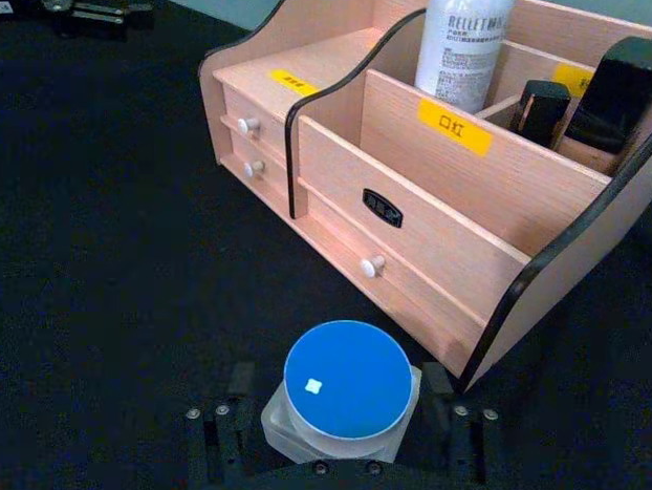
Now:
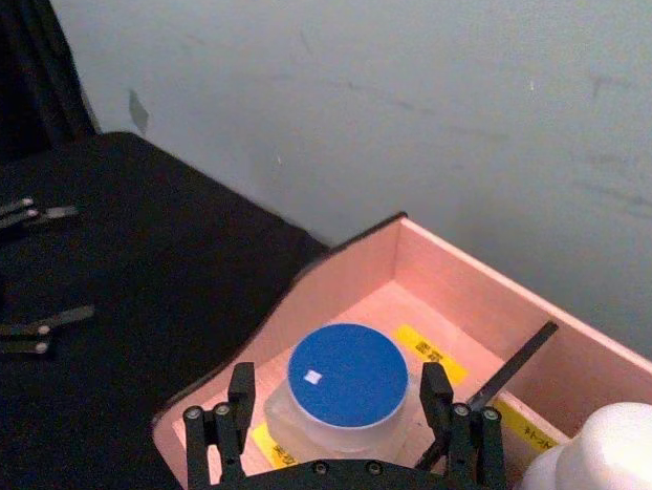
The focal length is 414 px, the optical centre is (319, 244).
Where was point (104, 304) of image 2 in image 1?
[141, 83]
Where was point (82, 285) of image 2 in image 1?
[121, 74]
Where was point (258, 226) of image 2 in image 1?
hidden
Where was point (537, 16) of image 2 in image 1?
out of view
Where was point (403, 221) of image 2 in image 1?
out of view
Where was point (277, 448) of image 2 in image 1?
[285, 78]
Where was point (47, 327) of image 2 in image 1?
[120, 11]
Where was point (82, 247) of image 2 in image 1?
[117, 55]
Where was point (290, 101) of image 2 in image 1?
out of view
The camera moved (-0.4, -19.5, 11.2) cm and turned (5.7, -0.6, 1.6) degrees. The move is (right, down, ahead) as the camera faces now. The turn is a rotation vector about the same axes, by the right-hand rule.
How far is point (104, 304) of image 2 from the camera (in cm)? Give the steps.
In image 1: (141, 83)
Lens distortion: small
With the camera's turn undone = (141, 83) rotated by (-5.7, 0.6, -1.6) degrees = (148, 134)
Shift in y = 134 − 304 = -170 px
Pixels from centre = 134 − 244 = -110 px
Depth = (focal length × move down − pixels from centre × move ahead) ÷ shift = (414 × (-19.5) − (-110) × 11.2) ÷ (-170) = (-8073 − (-1232)) ÷ (-170) = -6841 ÷ (-170) = 40.2 cm
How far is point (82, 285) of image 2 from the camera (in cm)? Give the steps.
In image 1: (121, 74)
Lens distortion: small
With the camera's turn undone = (121, 74) rotated by (-5.7, 0.6, -1.6) degrees = (129, 126)
Shift in y = 126 − 285 = -159 px
Pixels from centre = 126 − 244 = -118 px
Depth = (focal length × move down − pixels from centre × move ahead) ÷ shift = (414 × (-19.5) − (-118) × 11.2) ÷ (-159) = (-8073 − (-1321.6)) ÷ (-159) = -6751.4 ÷ (-159) = 42.5 cm
